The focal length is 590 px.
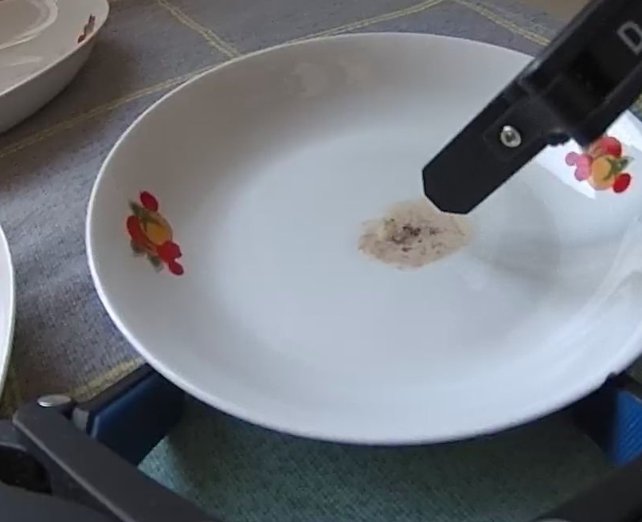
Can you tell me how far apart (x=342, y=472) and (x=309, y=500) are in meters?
0.01

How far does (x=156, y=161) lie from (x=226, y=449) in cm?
9.7

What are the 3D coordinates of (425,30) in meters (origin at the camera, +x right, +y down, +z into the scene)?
(0.057, -0.127, 0.306)

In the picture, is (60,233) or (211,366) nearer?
(211,366)

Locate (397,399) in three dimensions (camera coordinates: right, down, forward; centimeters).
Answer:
(1.7, 3.2, 13.4)

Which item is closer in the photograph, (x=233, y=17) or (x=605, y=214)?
(x=605, y=214)

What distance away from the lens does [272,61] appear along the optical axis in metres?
0.22

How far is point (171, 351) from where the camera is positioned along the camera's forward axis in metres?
0.13

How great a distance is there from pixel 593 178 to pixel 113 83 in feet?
0.77

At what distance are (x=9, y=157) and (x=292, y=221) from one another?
151 millimetres

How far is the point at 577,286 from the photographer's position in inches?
6.09

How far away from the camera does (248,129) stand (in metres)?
0.21

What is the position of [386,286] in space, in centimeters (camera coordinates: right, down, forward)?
(1.8, 0.7, 16.5)

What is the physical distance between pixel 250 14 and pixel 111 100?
0.11m

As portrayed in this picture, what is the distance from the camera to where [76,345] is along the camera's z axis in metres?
0.17

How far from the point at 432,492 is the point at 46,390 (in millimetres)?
108

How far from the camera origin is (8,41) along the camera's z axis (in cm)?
32.4

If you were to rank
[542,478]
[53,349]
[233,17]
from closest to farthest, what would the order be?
1. [542,478]
2. [53,349]
3. [233,17]

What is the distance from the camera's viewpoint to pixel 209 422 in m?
0.14

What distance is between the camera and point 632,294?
0.14 metres

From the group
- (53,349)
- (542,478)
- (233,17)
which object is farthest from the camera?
(233,17)

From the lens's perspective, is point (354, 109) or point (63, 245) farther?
point (354, 109)

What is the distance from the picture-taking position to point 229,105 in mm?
211
